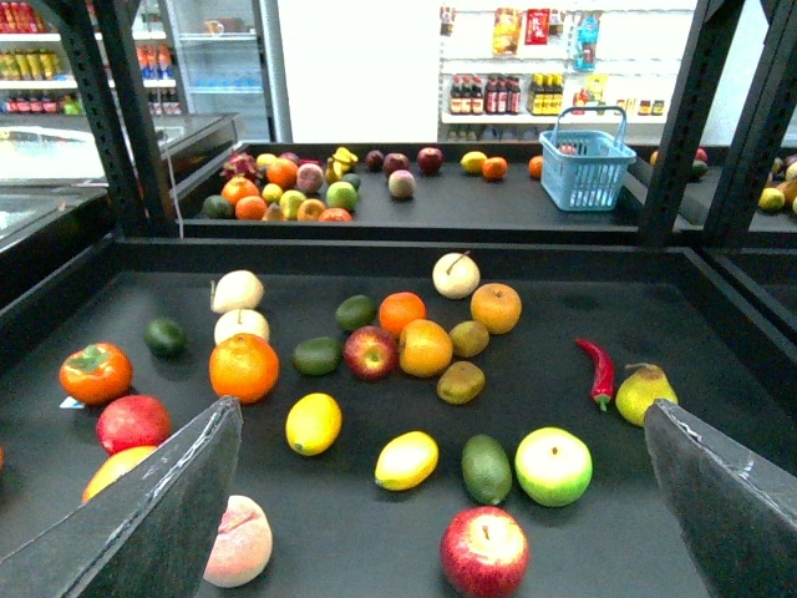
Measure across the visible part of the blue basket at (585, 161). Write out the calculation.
True size ≈ 25.6 cm
Edges: (545, 160), (636, 157)
Size in the image = √((636 − 545)² + (160 − 157)²) = 91 px
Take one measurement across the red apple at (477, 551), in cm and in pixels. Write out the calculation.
True size ≈ 8.3 cm
Edges: (440, 551), (528, 551)
Size in the image = 528 − 440 = 88 px
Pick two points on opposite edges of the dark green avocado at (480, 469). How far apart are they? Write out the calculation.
True size ≈ 5.8 cm
Edges: (461, 469), (512, 469)
Size in the image = 512 − 461 = 51 px
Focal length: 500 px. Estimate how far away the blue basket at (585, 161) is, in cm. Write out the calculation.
Distance = focal length × true size ÷ size in the image = 500 × 25.6 ÷ 91 = 140.7 cm
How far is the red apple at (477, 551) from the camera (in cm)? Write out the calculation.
Distance = focal length × true size ÷ size in the image = 500 × 8.3 ÷ 88 = 47.2 cm
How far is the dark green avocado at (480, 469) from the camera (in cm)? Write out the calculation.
Distance = focal length × true size ÷ size in the image = 500 × 5.8 ÷ 51 = 56.9 cm
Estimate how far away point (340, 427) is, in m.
0.641
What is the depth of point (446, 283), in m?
0.946
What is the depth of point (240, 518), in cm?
47.2
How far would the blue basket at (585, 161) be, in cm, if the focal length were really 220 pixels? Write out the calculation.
Distance = focal length × true size ÷ size in the image = 220 × 25.6 ÷ 91 = 61.9 cm
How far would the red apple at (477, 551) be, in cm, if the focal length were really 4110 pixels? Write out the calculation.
Distance = focal length × true size ÷ size in the image = 4110 × 8.3 ÷ 88 = 387.6 cm
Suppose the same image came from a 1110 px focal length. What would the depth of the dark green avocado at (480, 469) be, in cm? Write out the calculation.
Distance = focal length × true size ÷ size in the image = 1110 × 5.8 ÷ 51 = 126.2 cm
